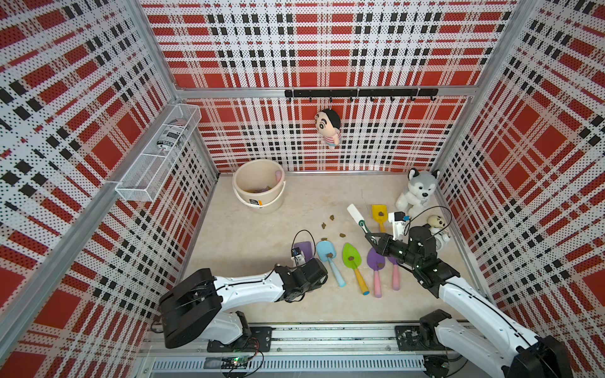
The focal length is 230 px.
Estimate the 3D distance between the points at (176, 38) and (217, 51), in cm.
13.5
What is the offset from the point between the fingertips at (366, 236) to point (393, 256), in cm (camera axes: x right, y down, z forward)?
5.9, 4.4, -9.7
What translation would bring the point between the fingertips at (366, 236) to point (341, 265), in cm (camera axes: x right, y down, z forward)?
-7.4, 13.7, 12.0
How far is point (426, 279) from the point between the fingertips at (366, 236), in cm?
24.7
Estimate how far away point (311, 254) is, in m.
0.934
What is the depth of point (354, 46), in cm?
80.6
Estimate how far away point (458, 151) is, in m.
1.076
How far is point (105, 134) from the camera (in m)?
0.623
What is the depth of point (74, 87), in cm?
54.9
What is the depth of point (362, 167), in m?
1.281
